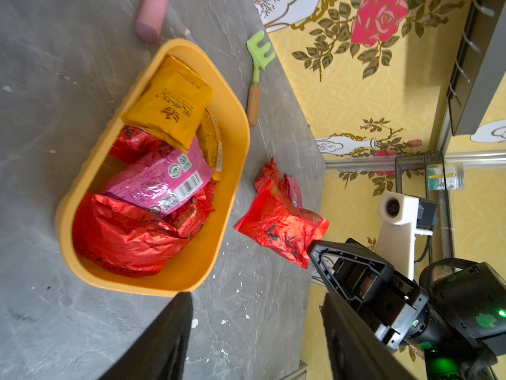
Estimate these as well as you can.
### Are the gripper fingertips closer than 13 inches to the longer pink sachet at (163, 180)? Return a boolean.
True

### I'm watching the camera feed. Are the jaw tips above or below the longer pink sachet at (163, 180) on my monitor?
Below

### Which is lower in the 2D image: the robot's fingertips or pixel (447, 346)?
Pixel (447, 346)

